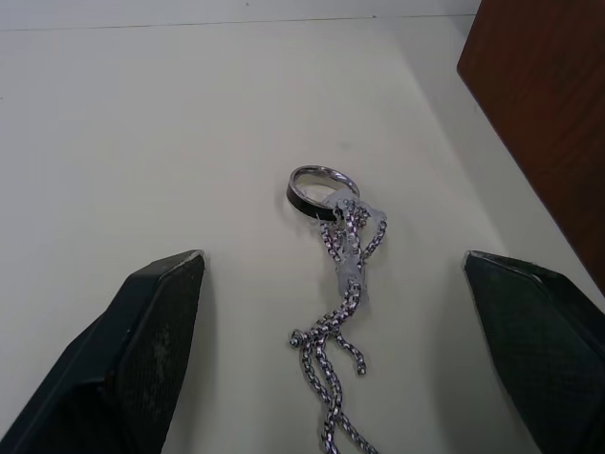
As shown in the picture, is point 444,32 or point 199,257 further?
point 444,32

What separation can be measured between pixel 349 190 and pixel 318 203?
10mm

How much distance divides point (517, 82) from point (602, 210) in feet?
0.176

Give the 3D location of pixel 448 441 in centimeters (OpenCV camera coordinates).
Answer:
(3.1, 4.6, 7.9)

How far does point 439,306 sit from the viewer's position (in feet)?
0.321

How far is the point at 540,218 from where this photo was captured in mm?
117

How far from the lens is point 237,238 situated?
0.110m

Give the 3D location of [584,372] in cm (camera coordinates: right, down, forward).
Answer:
(4.5, 2.3, 5.9)

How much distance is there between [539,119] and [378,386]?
0.319 feet

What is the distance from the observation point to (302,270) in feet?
0.340

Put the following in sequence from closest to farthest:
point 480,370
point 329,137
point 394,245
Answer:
point 480,370, point 394,245, point 329,137

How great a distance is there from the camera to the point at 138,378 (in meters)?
0.060

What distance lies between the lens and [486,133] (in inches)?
5.60

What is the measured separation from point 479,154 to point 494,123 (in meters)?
0.018

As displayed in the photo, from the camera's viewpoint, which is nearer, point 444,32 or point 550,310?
point 550,310

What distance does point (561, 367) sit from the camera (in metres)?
0.063

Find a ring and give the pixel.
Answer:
(317, 183)

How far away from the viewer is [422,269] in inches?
4.11
